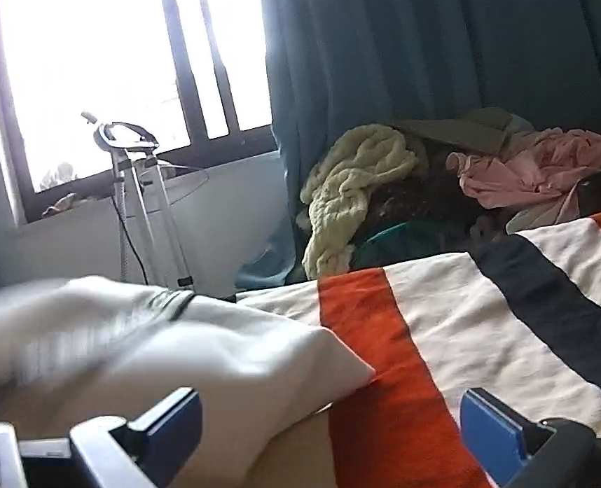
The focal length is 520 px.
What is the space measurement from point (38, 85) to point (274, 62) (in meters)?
0.988

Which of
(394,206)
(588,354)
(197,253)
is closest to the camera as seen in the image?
(588,354)

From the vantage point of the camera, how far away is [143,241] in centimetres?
173.2

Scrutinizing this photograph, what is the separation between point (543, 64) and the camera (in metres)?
1.750

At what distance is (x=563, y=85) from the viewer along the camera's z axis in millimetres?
1766

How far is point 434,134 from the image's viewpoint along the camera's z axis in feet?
5.082

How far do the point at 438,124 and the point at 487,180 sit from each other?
1.110 feet

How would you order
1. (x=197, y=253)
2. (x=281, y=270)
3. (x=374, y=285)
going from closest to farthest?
(x=374, y=285), (x=281, y=270), (x=197, y=253)

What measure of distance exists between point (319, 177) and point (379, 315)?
106.1cm

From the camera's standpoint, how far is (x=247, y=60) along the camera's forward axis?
187.2 centimetres

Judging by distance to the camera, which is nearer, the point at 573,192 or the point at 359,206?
the point at 573,192

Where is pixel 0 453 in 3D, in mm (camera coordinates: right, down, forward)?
(-51, 34, 72)

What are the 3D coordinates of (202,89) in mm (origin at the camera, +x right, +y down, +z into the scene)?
(-374, -585, 1896)

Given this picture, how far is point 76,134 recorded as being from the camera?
6.217ft

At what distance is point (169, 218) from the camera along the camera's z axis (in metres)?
1.737

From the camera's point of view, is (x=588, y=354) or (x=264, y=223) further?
(x=264, y=223)

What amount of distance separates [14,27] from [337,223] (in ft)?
5.272

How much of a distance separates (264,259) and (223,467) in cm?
135.8

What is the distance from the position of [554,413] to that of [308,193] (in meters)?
1.329

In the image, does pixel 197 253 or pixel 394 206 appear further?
pixel 197 253

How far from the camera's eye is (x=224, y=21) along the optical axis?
1851mm

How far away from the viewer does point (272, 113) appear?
169.0cm

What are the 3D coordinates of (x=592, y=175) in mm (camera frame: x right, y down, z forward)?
(721, -180, 1147)
